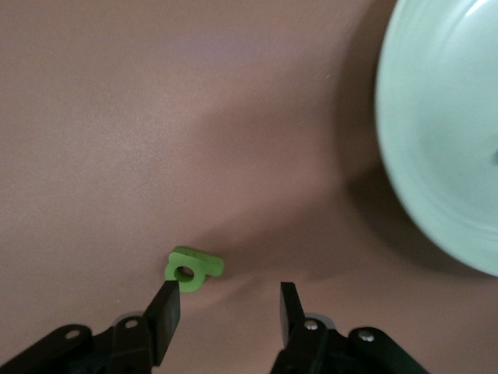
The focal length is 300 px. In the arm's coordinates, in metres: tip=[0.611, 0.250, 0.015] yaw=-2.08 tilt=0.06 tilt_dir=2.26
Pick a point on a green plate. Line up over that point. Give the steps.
Green plate: pixel (436, 104)
Spot straight below the gripper: (233, 279)
Gap right in the image: about 0.109 m
Gap up in the image: about 0.102 m
Image right, in the arm's axes = (cos(yaw), sin(yaw)) = (cos(-2.08), sin(-2.08)) = (-0.487, -0.873)
Image up, in the arm's axes = (-sin(yaw), cos(yaw)) = (0.873, -0.487)
Move = gap right * image right + gap up * image up = 0.109 * (-0.487, -0.873) + 0.102 * (0.873, -0.487) = (0.036, -0.145) m
New position = tip + move = (0.611, 0.250) + (0.036, -0.145) = (0.647, 0.105) m
Length of the move = sqrt(0.036^2 + (-0.145)^2) = 0.149 m
Lined up to begin with (within 0.02 m)? 0.149 >= 0.02, so no
